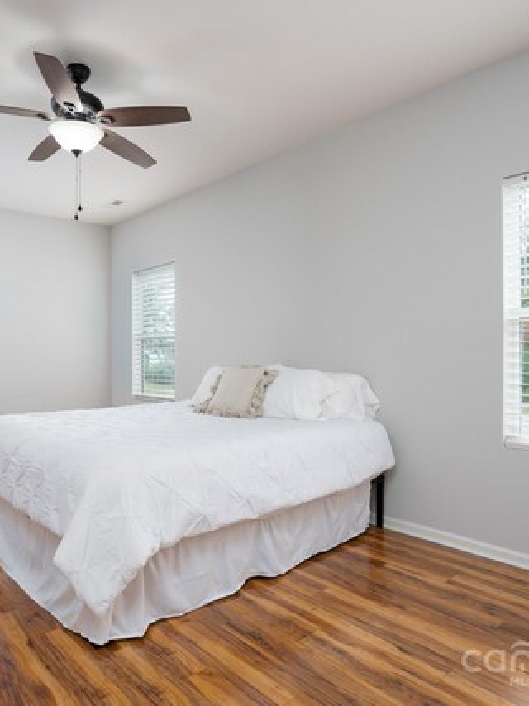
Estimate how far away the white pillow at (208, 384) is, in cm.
395.8
